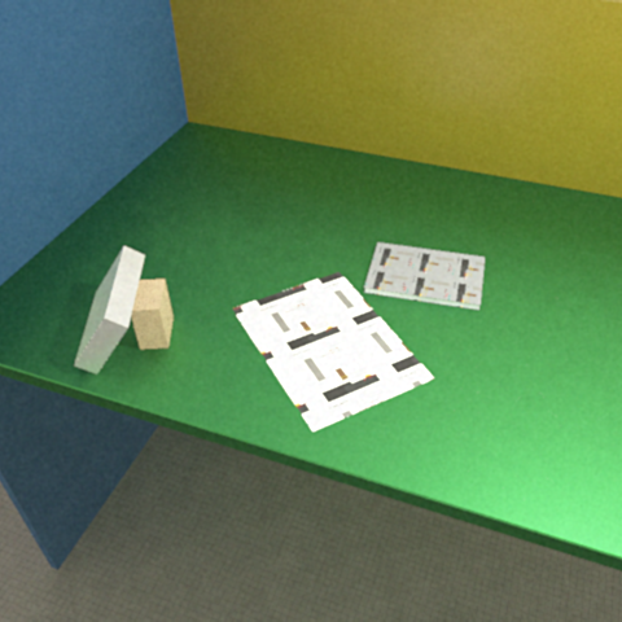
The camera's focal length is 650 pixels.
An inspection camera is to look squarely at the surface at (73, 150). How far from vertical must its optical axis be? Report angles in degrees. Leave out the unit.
90
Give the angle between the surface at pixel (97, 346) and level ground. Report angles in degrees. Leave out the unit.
90
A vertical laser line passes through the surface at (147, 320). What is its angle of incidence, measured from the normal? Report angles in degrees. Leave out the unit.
90
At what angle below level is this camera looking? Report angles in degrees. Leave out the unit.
42
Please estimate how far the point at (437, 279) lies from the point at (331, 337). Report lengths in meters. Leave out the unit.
0.233
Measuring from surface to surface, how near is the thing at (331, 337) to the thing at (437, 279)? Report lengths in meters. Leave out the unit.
0.010
